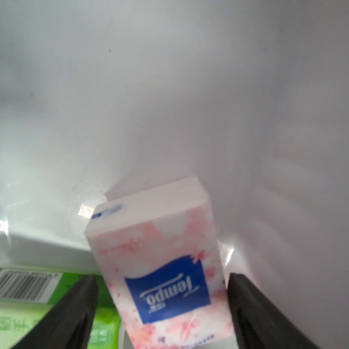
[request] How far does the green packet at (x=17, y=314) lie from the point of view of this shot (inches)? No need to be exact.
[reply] Around 3 in.
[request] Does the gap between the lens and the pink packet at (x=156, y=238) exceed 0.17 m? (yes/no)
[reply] no
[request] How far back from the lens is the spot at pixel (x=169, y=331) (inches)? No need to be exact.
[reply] About 4 in from the camera.
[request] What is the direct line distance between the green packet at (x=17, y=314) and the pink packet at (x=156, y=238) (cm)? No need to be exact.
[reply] That's roughly 7 cm.
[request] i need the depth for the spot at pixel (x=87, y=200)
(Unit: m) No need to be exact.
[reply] Maybe 0.10 m.
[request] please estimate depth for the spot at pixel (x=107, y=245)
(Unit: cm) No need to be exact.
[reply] The camera is 8 cm from the spot at pixel (x=107, y=245).
